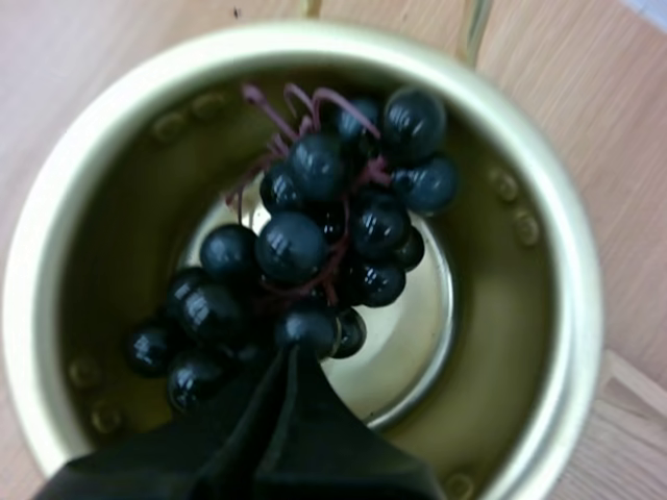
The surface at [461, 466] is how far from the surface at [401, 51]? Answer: 124mm
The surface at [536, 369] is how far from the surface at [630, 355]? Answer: 98mm
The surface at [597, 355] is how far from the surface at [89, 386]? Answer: 144mm
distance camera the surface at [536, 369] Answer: 118mm
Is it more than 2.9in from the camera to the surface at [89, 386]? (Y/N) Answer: Y
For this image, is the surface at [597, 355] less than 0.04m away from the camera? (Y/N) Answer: N
